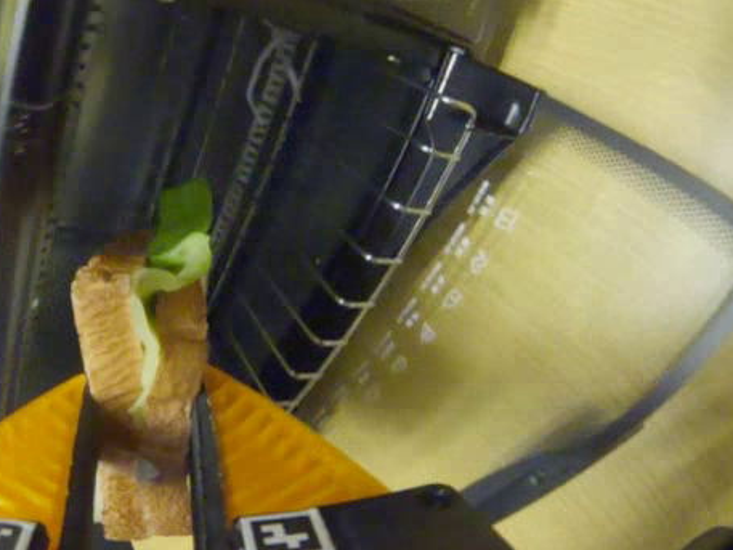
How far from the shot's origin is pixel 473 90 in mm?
188

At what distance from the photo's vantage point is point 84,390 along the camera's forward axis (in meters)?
0.115

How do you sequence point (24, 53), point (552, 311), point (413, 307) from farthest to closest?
point (413, 307) → point (552, 311) → point (24, 53)

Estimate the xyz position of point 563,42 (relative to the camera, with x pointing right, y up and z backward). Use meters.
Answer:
(0.096, 0.100, -0.189)

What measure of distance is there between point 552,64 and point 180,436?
0.672ft

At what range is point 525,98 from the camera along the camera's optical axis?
0.179 m

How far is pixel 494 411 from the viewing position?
231mm

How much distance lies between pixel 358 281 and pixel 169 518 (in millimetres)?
150

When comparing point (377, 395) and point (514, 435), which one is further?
point (377, 395)

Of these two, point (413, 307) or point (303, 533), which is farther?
point (413, 307)

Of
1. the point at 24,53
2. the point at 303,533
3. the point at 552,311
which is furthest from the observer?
the point at 552,311

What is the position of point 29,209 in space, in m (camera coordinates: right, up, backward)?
(-0.094, 0.019, -0.122)

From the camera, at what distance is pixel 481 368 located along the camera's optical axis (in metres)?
0.236

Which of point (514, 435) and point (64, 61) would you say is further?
point (514, 435)

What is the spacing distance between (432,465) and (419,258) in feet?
0.404

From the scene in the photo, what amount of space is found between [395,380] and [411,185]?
0.118m

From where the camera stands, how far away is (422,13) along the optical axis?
16.2cm

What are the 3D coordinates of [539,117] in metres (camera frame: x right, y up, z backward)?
(0.080, 0.068, -0.205)

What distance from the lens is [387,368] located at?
273mm

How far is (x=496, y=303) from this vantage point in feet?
0.756

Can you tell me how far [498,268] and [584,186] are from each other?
57mm

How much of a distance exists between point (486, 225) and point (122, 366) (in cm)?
16.9

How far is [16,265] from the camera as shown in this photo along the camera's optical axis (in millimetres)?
134
